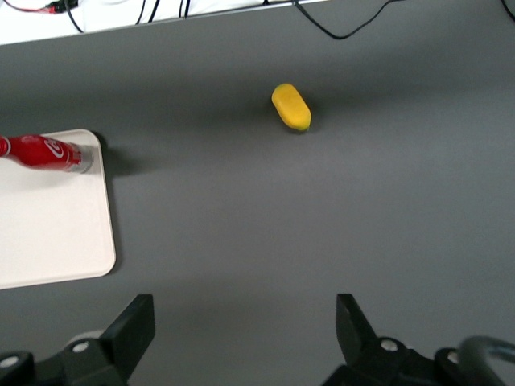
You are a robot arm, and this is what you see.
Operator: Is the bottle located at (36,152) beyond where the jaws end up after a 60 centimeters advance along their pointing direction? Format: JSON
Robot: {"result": false}
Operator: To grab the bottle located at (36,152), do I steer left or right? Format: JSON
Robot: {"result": "left"}
